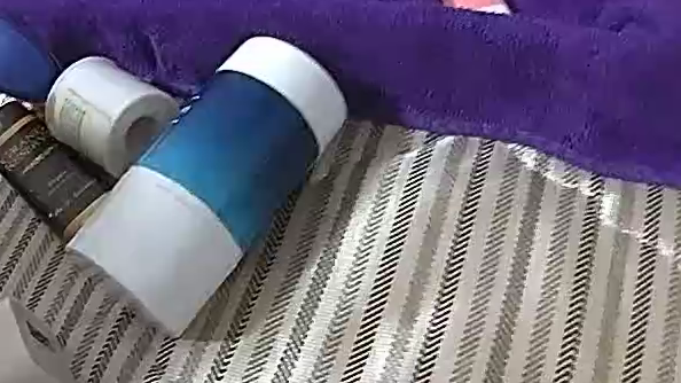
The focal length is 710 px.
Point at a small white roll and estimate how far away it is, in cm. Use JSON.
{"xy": [98, 106], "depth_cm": 19.1}
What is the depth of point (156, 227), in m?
0.156
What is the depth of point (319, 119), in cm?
17.6
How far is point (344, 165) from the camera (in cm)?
19.1
